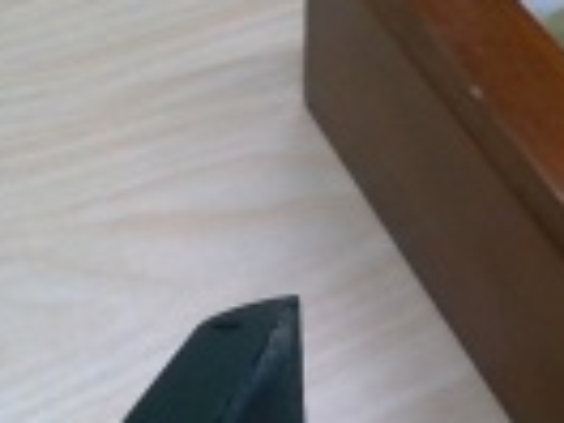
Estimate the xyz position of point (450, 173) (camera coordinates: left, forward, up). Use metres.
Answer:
(-0.033, 0.182, 0.008)

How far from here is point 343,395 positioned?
0.191 m

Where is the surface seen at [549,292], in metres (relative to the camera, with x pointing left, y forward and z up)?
(-0.047, 0.158, -0.014)

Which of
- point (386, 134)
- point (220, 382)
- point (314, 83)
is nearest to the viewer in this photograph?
point (220, 382)

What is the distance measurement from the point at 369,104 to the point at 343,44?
1.5cm

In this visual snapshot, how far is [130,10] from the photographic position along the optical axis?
0.275 m

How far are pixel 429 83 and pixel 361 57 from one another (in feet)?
0.096

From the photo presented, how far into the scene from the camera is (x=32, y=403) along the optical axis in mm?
191

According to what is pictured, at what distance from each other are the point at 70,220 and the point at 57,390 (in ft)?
0.148

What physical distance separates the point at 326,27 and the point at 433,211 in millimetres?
53

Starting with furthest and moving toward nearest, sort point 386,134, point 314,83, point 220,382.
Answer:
1. point 314,83
2. point 386,134
3. point 220,382

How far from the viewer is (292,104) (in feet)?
0.822

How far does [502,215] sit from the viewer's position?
0.167m

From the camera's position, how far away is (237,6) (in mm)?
277

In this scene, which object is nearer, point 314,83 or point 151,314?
point 151,314

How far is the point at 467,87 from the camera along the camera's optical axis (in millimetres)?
168

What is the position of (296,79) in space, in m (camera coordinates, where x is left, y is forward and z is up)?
(-0.005, 0.257, 0.035)

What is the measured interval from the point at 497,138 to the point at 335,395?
0.210 ft

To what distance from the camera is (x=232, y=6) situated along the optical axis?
277mm

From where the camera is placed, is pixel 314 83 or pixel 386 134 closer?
pixel 386 134

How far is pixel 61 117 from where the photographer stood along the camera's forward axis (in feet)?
0.806

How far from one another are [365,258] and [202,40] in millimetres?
85
